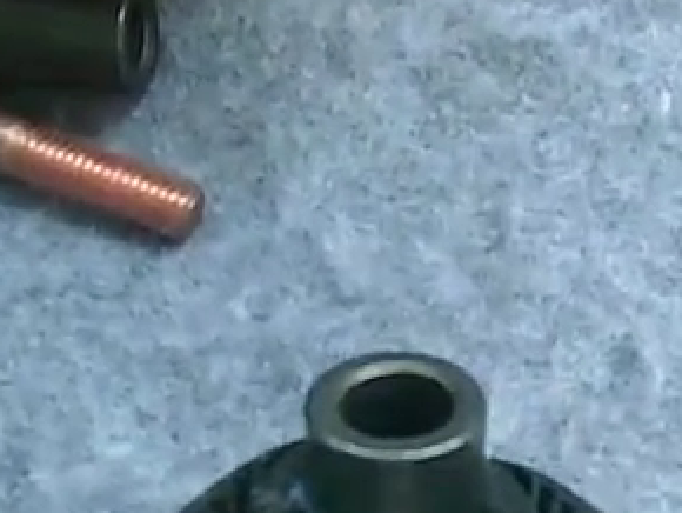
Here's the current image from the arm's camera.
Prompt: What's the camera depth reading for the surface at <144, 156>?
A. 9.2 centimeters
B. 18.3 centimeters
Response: B. 18.3 centimeters

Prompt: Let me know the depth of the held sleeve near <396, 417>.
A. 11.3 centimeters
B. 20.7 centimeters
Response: A. 11.3 centimeters

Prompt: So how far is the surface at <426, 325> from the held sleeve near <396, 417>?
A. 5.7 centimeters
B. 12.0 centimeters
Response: A. 5.7 centimeters

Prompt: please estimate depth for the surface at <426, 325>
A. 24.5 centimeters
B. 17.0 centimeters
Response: B. 17.0 centimeters

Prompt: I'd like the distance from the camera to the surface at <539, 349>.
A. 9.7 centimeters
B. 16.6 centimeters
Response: B. 16.6 centimeters

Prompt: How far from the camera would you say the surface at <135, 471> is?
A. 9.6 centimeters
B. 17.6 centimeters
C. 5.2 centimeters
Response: B. 17.6 centimeters

